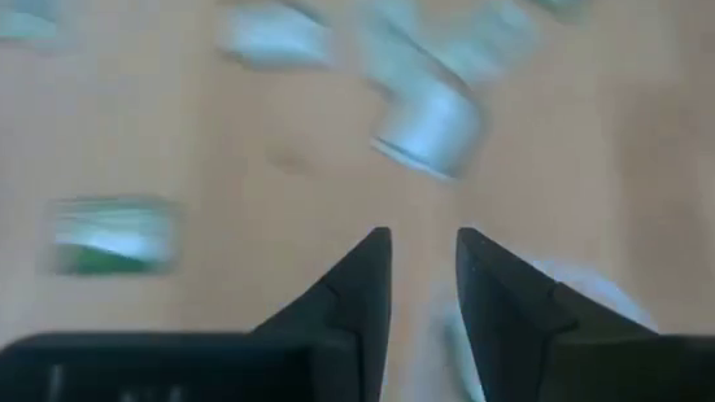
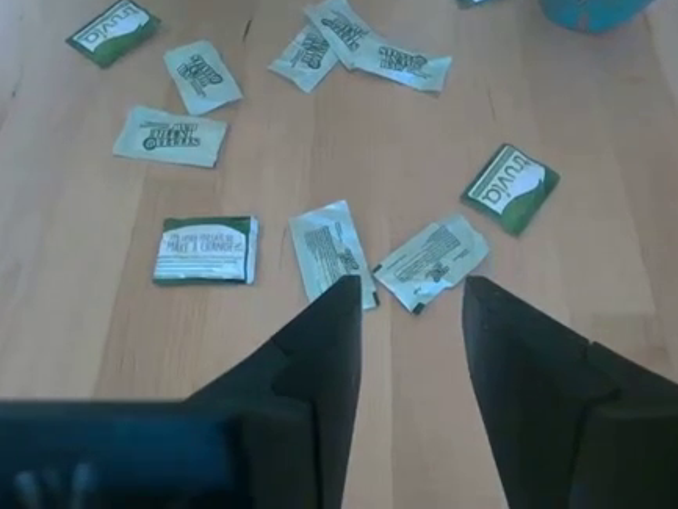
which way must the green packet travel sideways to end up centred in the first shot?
Right.
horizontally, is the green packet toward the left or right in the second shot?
Right.
